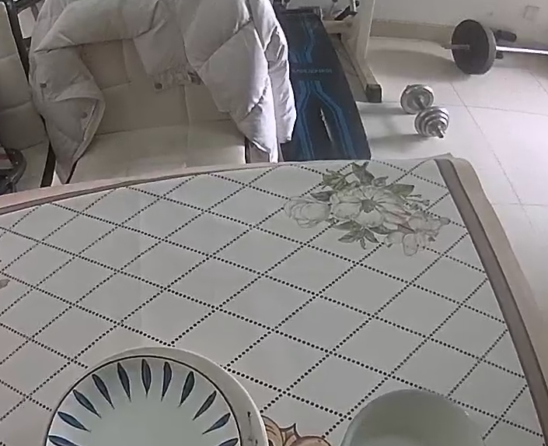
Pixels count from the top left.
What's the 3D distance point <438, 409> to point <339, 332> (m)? 0.150 m
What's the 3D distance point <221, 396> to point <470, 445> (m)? 0.209 m
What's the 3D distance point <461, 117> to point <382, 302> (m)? 1.646 m
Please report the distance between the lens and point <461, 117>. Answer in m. 1.889 m
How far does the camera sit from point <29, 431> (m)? 0.392 m
